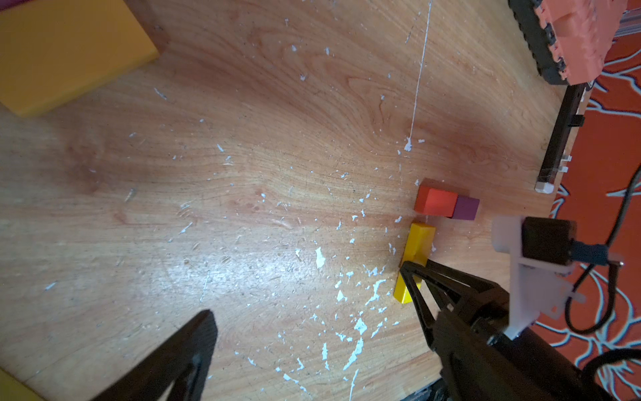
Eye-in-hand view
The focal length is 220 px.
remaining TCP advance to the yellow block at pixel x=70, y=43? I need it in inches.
1.9 inches

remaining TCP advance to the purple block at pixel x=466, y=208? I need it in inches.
7.6 inches

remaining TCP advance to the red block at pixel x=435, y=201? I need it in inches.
6.4 inches

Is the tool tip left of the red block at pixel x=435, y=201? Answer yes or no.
yes

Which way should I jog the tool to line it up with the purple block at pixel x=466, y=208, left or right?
right

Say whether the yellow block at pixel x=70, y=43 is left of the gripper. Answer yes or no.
yes

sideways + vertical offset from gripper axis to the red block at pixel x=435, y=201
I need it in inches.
right 5.0 inches, down 1.3 inches

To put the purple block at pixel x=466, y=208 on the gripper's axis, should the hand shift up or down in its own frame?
down

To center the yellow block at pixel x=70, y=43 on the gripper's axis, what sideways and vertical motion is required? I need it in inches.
left 4.2 inches, up 3.9 inches

